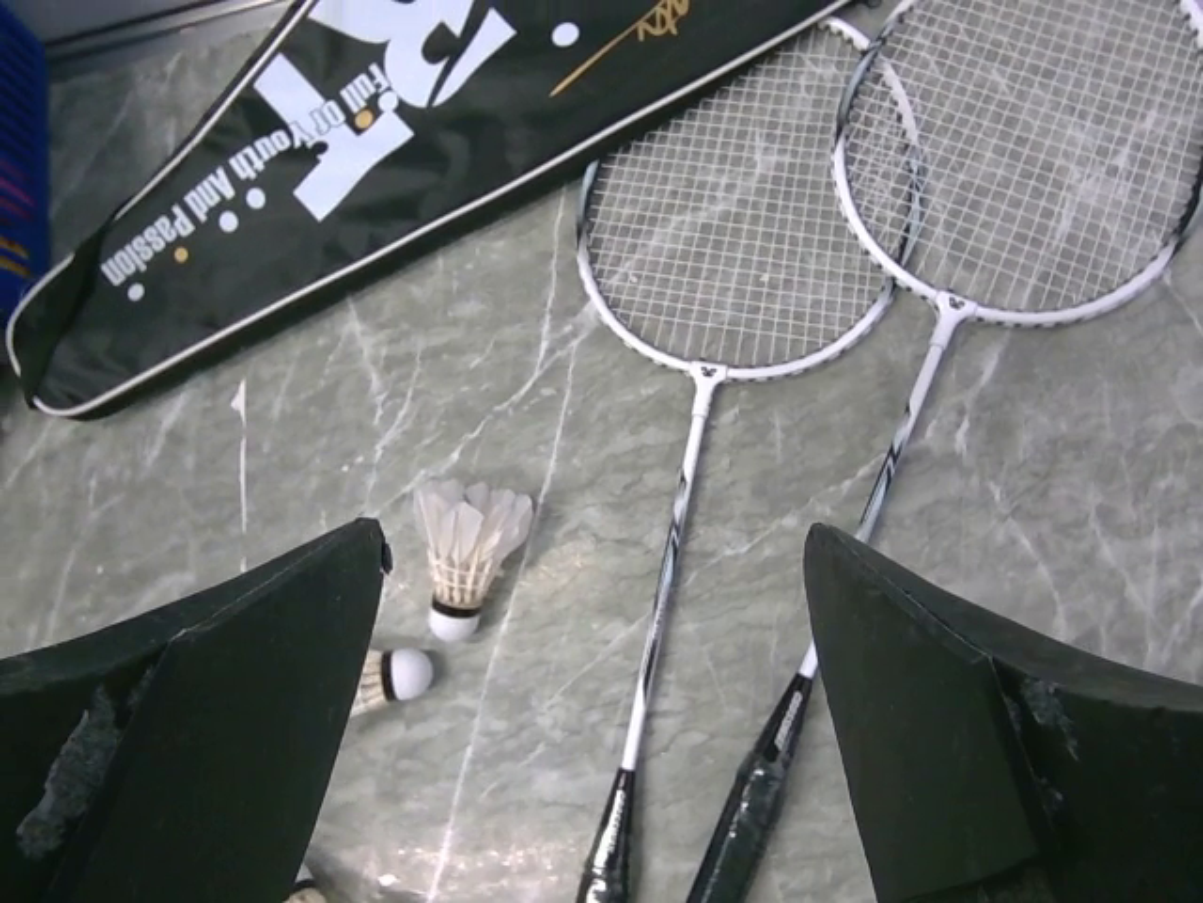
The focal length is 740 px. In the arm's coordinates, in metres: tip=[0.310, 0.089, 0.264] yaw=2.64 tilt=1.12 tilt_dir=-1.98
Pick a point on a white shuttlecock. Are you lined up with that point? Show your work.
White shuttlecock: at (399, 676)
Where the gripper would land if lowered straight down: (703, 595)
Gap right in the image: about -0.156 m
Gap up in the image: about -0.042 m
Image right, in the arm's axes = (cos(yaw), sin(yaw)) = (cos(2.64), sin(2.64)) = (-0.877, 0.481)
Image up, in the arm's axes = (-sin(yaw), cos(yaw)) = (-0.481, -0.877)
Move = gap right * image right + gap up * image up = -0.156 * (-0.877, 0.481) + (-0.042) * (-0.481, -0.877) = (0.157, -0.038) m
New position = tip + move = (0.310, 0.089) + (0.157, -0.038) = (0.467, 0.051) m
Distance to move = sqrt(0.157^2 + (-0.038)^2) = 0.162 m
Lined up (within 0.02 m)? 0.162 >= 0.02, so no
